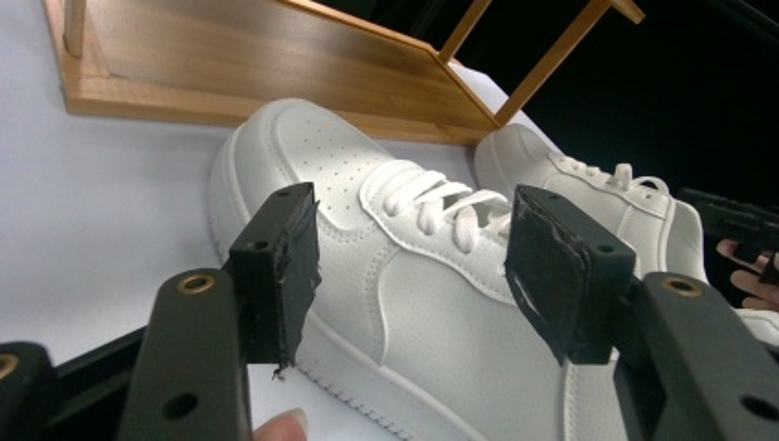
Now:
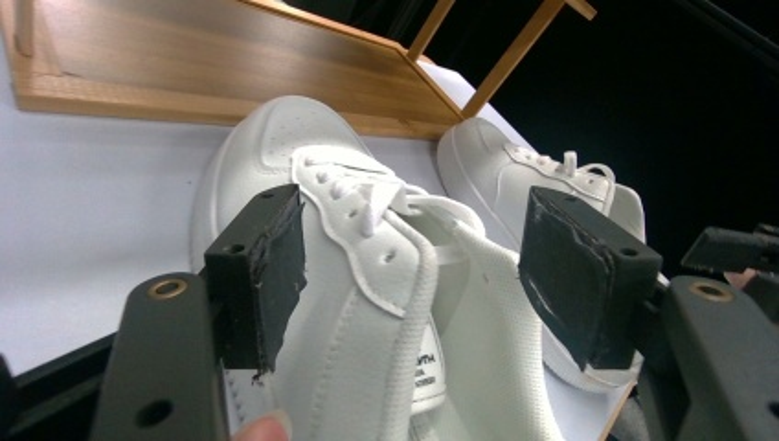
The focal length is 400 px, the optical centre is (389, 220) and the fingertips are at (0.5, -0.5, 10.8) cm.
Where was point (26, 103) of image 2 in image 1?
[75, 107]
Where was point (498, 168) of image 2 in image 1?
[544, 178]
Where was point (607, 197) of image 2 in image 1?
[667, 214]
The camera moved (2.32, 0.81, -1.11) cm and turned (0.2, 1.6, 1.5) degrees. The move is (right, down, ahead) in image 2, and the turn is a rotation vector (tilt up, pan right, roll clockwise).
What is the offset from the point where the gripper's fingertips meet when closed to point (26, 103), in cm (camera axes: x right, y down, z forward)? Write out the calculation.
In image 1: (75, 107)
Lens distortion: small
Without the rotation = (75, 107) rotated by (-0.2, -1.6, -1.5) degrees = (54, 115)
Disparity in x = 54 - 26 = 28 px
Pixels from centre = 54 - 389 = -335 px
Depth = (focal length * move right - pixels from centre * move ahead) / disparity = (400 * 2.32 - (-335) * (-1.11)) / 28 = (928 - 371.85) / 28 = 556.15 / 28 = 19.9 cm
Right of the camera ≈ -18.2 cm
Down from the camera ≈ -5.9 cm
Offset = (right, down, depth) - fingertips = (-18.2, -5.9, 19.9) - (0.5, -0.5, 10.8) = (-18.7, -5.4, 9.1) cm
Would closing now pinch that exact spot? no
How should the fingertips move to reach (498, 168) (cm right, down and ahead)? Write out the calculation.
In image 1: (544, 178)
Lens distortion: small
Without the rotation = (544, 178) rotated by (-0.2, -1.6, -1.5) degrees = (530, 176)
Disparity in x = 530 - 498 = 32 px
Pixels from centre = 530 - 389 = 141 px
Depth = (focal length * move right - pixels from centre * move ahead) / disparity = (400 * 2.32 - 141 * (-1.11)) / 32 = (928 - (-156.51)) / 32 = 1084.51 / 32 = 33.9 cm
Right of the camera = (x - centre x) * depth / focal length = (498 - 389) * 33.9 / 400 = 9.2 cm
Down from the camera = (y - centre y) * depth / focal length = (168 - 220) * 33.9 / 400 = -4.4 cm
Offset = (right, down, depth) - fingertips = (9.2, -4.4, 33.9) - (0.5, -0.5, 10.8) = (8.7, -3.9, 23.1) cm
Would closing now pinch that exact spot? no
